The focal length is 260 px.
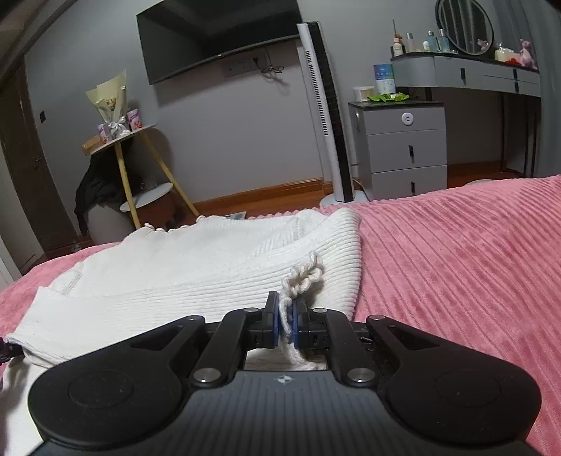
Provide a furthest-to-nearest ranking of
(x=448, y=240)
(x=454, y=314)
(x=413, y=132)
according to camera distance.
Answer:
1. (x=413, y=132)
2. (x=448, y=240)
3. (x=454, y=314)

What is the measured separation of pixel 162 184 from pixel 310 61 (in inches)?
47.44

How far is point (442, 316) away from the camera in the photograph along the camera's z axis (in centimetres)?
14.0

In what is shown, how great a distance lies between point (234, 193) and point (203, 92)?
719mm

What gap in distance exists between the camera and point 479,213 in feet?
0.70

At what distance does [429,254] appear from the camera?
196 mm

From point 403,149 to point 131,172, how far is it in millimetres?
1730

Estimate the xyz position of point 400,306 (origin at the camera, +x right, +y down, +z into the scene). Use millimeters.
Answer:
(78, 46, 158)

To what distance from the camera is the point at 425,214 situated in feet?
0.81

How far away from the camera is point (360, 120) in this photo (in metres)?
1.06

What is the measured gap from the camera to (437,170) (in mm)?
1074

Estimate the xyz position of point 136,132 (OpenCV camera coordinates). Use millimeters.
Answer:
(-814, -577, 1193)

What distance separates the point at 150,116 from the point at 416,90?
1.64 metres

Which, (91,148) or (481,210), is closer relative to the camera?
(481,210)

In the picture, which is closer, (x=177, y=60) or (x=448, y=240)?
(x=448, y=240)

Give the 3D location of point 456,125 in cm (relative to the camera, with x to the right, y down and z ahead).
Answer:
(111.9, -72.2, 130.7)

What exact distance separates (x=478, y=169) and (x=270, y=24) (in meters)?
1.63

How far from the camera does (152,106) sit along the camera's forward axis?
1433mm

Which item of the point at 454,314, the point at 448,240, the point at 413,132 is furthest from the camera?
the point at 413,132

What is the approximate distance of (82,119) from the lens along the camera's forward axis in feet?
4.75

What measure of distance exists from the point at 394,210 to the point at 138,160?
182.6 centimetres

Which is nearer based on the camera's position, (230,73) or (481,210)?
(481,210)

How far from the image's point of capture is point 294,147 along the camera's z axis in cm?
156.7
